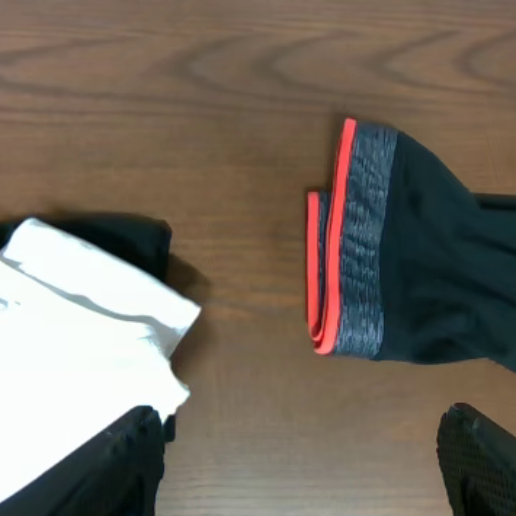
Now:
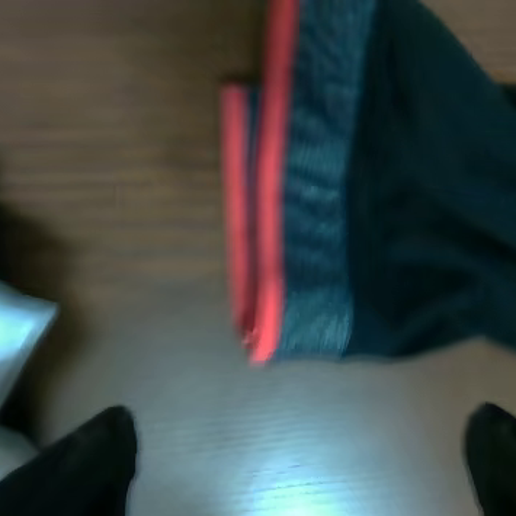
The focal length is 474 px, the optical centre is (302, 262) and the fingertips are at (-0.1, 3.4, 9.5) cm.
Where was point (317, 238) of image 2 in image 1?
[363, 276]
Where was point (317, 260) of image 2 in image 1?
[363, 287]
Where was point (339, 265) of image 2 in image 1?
[376, 292]
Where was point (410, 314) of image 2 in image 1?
[424, 327]
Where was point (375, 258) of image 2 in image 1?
[401, 293]
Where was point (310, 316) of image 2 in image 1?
[358, 318]
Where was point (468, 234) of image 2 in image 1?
[463, 282]
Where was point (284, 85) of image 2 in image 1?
[344, 189]
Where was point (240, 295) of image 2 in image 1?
[313, 312]
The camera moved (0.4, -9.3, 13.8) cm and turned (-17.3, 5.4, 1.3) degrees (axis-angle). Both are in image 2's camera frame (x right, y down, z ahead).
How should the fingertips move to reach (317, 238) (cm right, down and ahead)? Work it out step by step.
In image 1: (363, 276)
Lens distortion: small
With the camera's turn undone = (363, 276) rotated by (17.3, -5.4, -1.3) degrees = (318, 129)
Disparity in y = 129 - 238 = -109 px
Pixels from centre = 129 - 262 = -133 px
Depth = (focal length * move down - pixels from centre * move ahead) / disparity = (474 * (-9.3) - (-133) * 13.8) / (-109) = (-4408.2 - (-1835.4)) / (-109) = -2572.8 / (-109) = 23.6 cm
Right of the camera = (x - centre x) * depth / focal length = (317 - 302) * 23.6 / 474 = 0.7 cm
Down from the camera = (y - centre y) * depth / focal length = (238 - 262) * 23.6 / 474 = -1.2 cm
From the fingertips = (right, down, depth) - fingertips = (0.7, -1.2, 23.6) - (-0.1, 3.4, 9.5) = (0.8, -4.6, 14.1) cm
Would closing now pinch that exact spot? no
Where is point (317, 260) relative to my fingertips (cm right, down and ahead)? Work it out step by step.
In image 1: (363, 287)
Lens distortion: small
With the camera's turn undone = (363, 287) rotated by (17.3, -5.4, -1.3) degrees = (318, 141)
Disparity in y = 141 - 260 = -119 px
Pixels from centre = 141 - 262 = -121 px
Depth = (focal length * move down - pixels from centre * move ahead) / disparity = (474 * (-9.3) - (-121) * 13.8) / (-119) = (-4408.2 - (-1669.8)) / (-119) = -2738.4 / (-119) = 23.0 cm
Right of the camera = (x - centre x) * depth / focal length = (317 - 302) * 23.0 / 474 = 0.7 cm
Down from the camera = (y - centre y) * depth / focal length = (260 - 262) * 23.0 / 474 = -0.1 cm
From the fingertips = (right, down, depth) - fingertips = (0.7, -0.1, 23.0) - (-0.1, 3.4, 9.5) = (0.8, -3.5, 13.5) cm
Would closing now pinch that exact spot? no
